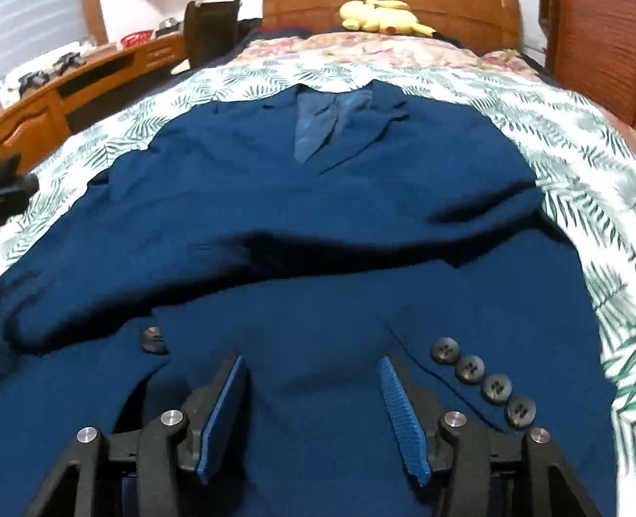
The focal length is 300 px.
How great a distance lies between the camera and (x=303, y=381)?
11.0cm

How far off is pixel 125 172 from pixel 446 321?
31.8 centimetres

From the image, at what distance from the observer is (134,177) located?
255 millimetres

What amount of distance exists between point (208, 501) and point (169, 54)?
6.433 ft

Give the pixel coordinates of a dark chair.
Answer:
(212, 25)

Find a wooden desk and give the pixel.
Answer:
[50, 99]

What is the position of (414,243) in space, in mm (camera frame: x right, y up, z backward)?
(53, 8, -161)

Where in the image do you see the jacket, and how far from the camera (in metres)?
(321, 202), 0.196 metres

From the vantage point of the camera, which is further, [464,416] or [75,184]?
[75,184]

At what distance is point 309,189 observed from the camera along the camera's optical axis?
0.215m

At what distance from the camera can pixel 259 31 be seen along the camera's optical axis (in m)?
1.320

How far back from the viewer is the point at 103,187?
0.864 feet

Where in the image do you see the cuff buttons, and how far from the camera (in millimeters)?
[497,388], 99 millimeters

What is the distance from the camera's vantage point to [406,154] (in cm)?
26.2

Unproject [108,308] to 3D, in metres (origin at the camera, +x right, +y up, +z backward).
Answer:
(-0.114, -0.025, -0.135)

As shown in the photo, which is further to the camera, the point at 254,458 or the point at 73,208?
the point at 73,208

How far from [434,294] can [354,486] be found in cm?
9.7

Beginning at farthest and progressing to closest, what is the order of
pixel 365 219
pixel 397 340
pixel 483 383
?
pixel 365 219 → pixel 397 340 → pixel 483 383

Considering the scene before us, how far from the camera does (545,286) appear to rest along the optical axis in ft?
0.454

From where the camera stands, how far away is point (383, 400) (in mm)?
103

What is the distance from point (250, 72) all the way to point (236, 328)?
2.641 ft
